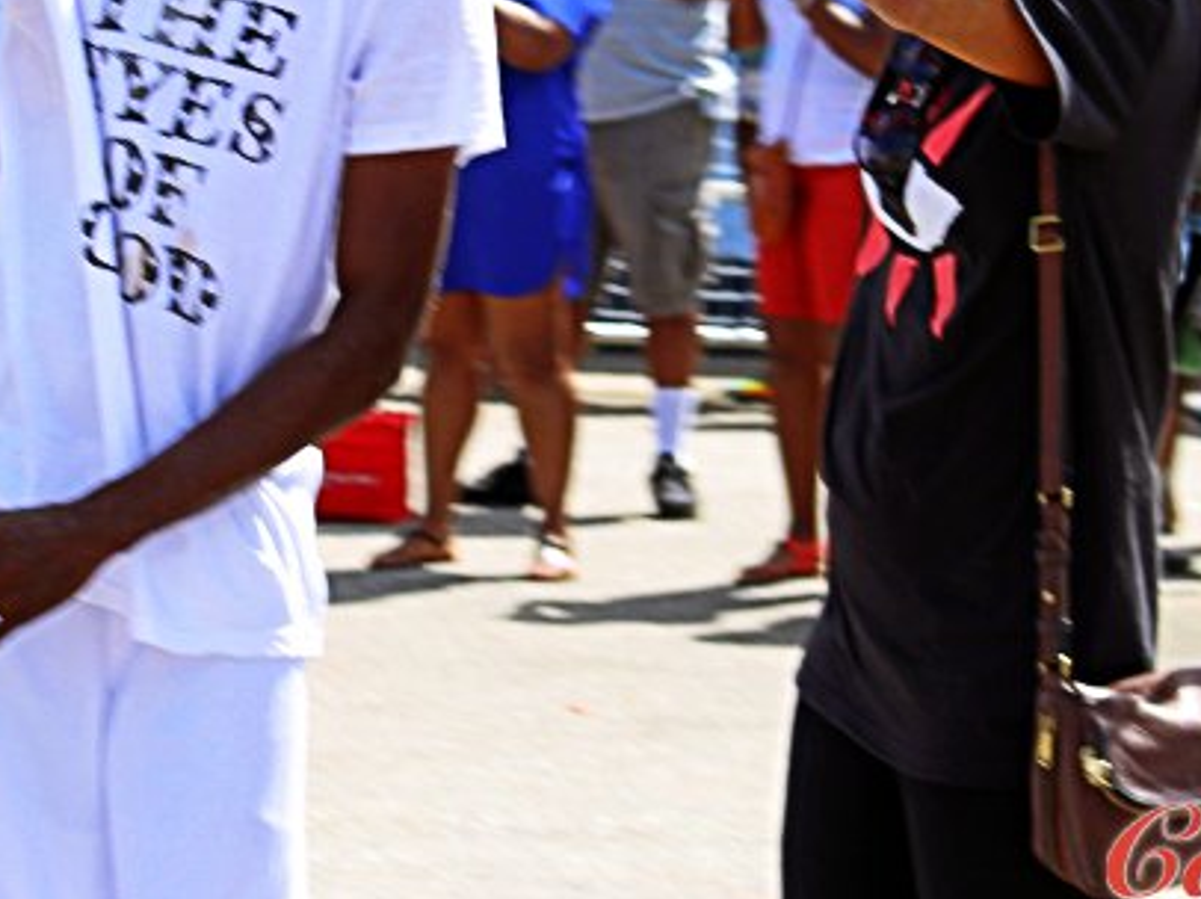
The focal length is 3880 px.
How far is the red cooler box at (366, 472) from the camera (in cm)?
1035.9
